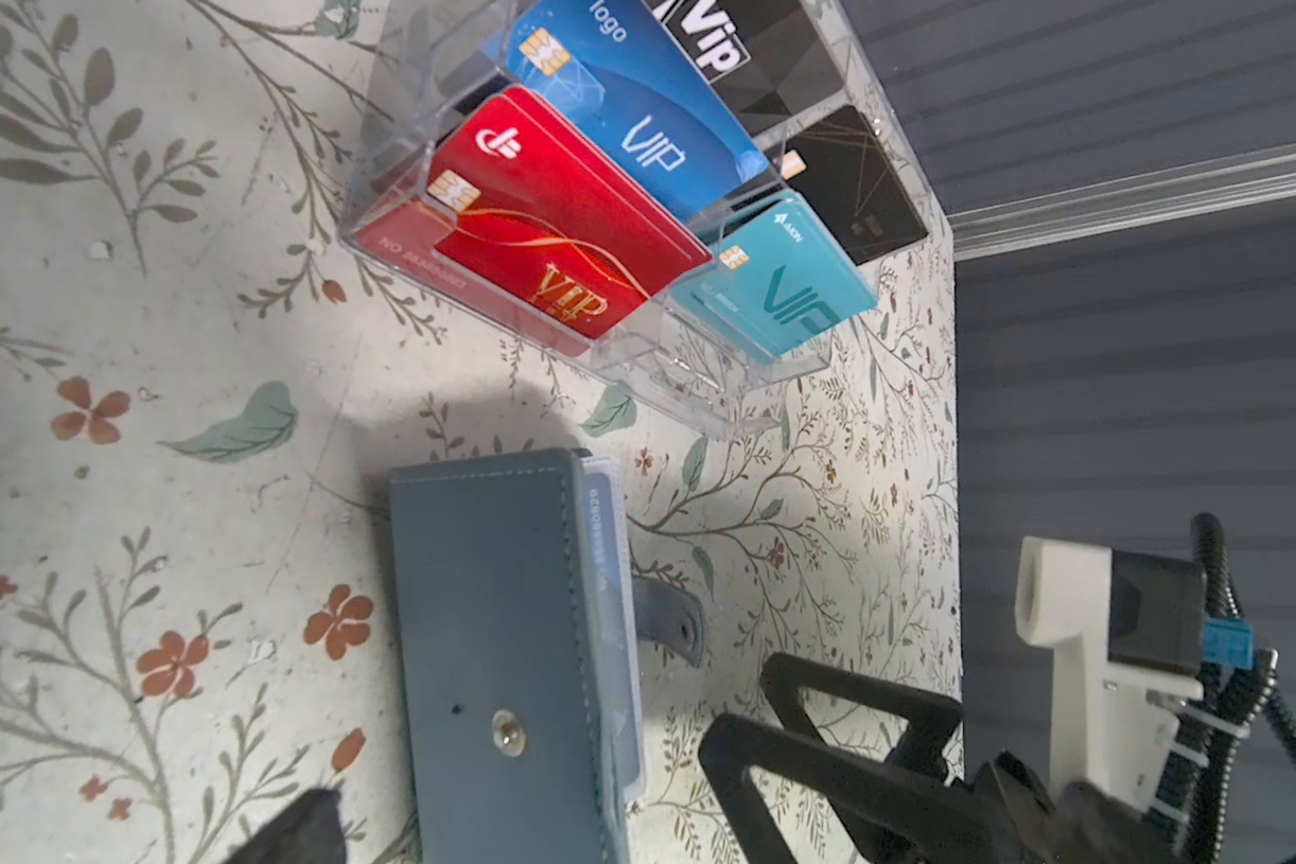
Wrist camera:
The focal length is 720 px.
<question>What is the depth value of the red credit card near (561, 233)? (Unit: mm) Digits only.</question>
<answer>204</answer>
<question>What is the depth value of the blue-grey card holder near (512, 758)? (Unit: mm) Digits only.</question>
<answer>159</answer>
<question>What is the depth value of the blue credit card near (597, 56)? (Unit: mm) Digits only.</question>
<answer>183</answer>
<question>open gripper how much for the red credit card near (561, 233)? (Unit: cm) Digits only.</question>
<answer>4.8</answer>
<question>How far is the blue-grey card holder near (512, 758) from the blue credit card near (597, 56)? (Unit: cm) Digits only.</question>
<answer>16.0</answer>
